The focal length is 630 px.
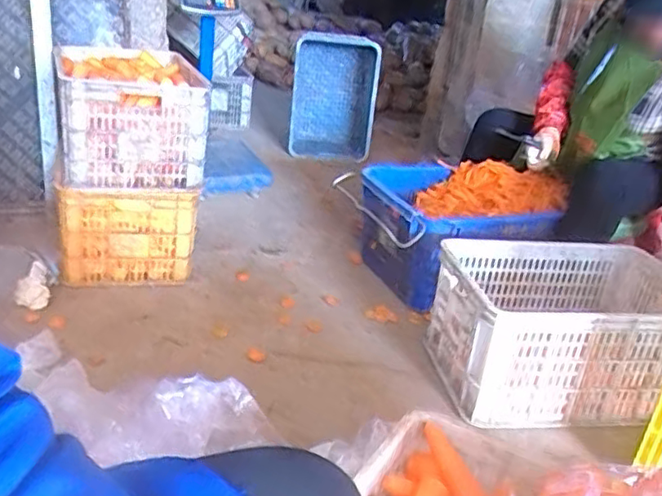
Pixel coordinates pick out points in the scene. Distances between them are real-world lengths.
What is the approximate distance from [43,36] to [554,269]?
5.236 feet

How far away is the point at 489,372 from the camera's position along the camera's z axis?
129.4 centimetres

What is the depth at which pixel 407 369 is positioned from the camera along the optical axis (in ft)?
4.814

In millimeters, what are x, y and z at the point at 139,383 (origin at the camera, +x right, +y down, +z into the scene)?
(-320, 226, 1046)

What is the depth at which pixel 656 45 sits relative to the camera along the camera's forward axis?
1.684 metres

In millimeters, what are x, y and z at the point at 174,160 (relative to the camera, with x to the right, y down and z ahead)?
(-401, -225, 1600)

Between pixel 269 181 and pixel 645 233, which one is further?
pixel 269 181

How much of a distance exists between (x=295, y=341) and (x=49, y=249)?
981 millimetres

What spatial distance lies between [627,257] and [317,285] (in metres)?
0.816

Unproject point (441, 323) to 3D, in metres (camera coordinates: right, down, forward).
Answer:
(0.258, 0.177, 1.471)

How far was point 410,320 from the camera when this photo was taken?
5.541 feet

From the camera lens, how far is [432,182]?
1950 mm

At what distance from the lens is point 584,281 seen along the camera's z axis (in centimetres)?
160.0

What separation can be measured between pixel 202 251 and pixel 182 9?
48.90 inches

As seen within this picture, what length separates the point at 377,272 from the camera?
1.849 m

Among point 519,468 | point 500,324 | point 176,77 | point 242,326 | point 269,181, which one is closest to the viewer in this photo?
point 519,468

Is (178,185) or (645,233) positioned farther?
(645,233)

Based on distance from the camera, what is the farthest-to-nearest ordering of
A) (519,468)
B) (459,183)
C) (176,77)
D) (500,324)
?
1. (459,183)
2. (176,77)
3. (500,324)
4. (519,468)

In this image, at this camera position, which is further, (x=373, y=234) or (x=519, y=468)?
(x=373, y=234)

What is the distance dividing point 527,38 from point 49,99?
1.728m

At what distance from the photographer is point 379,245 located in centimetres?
183.5

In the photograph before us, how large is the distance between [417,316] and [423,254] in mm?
178

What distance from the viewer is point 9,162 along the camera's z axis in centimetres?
199.0
